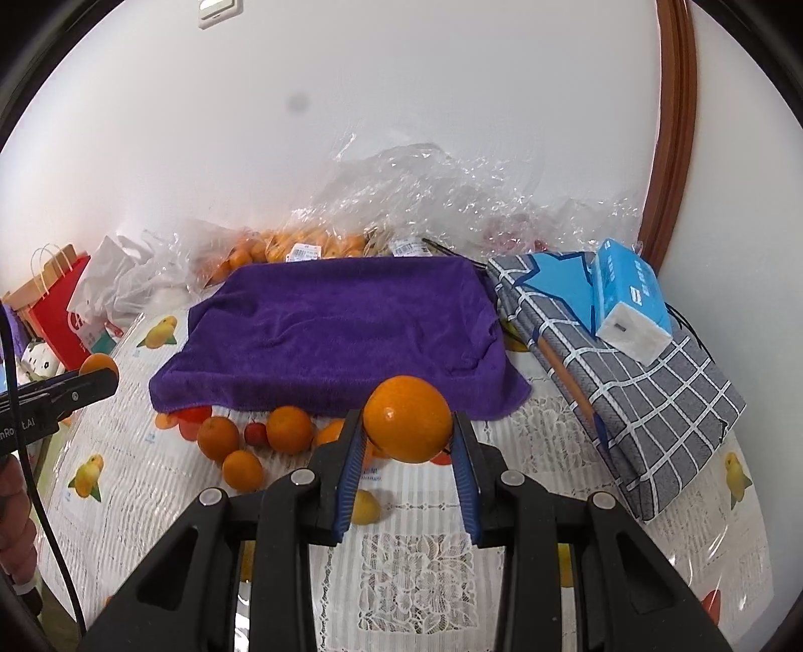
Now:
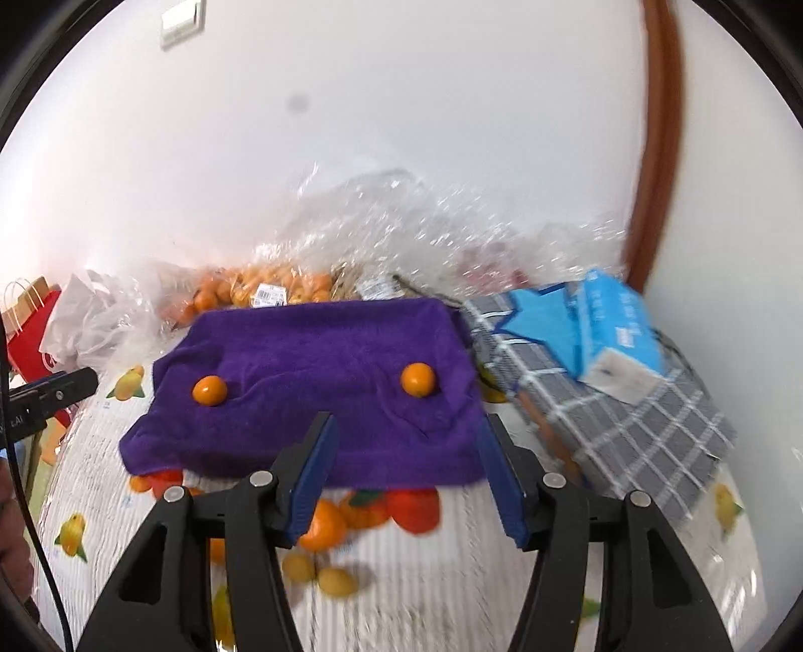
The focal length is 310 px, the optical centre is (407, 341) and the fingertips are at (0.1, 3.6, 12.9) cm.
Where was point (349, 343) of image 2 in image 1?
[380, 294]
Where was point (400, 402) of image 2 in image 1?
[427, 344]
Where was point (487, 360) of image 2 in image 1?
[509, 313]
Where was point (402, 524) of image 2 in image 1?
[427, 454]
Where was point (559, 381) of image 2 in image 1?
[576, 331]
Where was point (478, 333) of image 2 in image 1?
[501, 288]
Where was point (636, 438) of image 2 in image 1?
[647, 392]
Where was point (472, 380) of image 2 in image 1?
[495, 323]
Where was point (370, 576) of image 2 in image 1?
[392, 504]
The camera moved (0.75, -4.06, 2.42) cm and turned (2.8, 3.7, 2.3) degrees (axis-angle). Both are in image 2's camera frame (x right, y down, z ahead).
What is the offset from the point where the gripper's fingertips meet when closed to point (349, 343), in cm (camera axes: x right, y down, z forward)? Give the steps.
Match in image 1: (380, 294)
Lens distortion: small
Corrected for the turn = (380, 294) rotated by (-2.8, -3.7, -2.3) degrees = (358, 311)
Disparity in y = 311 − 343 = -32 px
Pixels from centre = 311 − 341 = -30 px
Depth = (focal length × move down − pixels from centre × move ahead) / disparity = (310 × (-4.06) − (-30) × 2.42) / (-32) = (-1258.6 − (-72.6)) / (-32) = -1186 / (-32) = 37.1 cm
Right of the camera = (x − centre x) × depth / focal length = (349 − 407) × 37.1 / 310 = -6.9 cm
Down from the camera = (y − centre y) × depth / focal length = (343 − 341) × 37.1 / 310 = 0.2 cm
Offset = (right, down, depth) − fingertips = (-6.9, 0.2, 37.1) − (0.1, 3.6, 12.9) = (-7.0, -3.4, 24.2) cm
Between the fingers? no
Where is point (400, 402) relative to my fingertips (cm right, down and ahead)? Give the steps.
Match in image 1: (427, 344)
Lens distortion: small
Corrected for the turn = (427, 344) rotated by (-2.8, -3.7, -2.3) degrees = (407, 359)
Disparity in y = 359 − 402 = -43 px
Pixels from centre = 359 − 341 = 18 px
Depth = (focal length × move down − pixels from centre × move ahead) / disparity = (310 × (-4.06) − 18 × 2.42) / (-43) = (-1258.6 − 43.56) / (-43) = -1302.16 / (-43) = 30.3 cm
Right of the camera = (x − centre x) × depth / focal length = (400 − 407) × 30.3 / 310 = -0.7 cm
Down from the camera = (y − centre y) × depth / focal length = (402 − 341) × 30.3 / 310 = 6.0 cm
Offset = (right, down, depth) − fingertips = (-0.7, 6.0, 30.3) − (0.1, 3.6, 12.9) = (-0.8, 2.4, 17.4) cm
Between the fingers? no
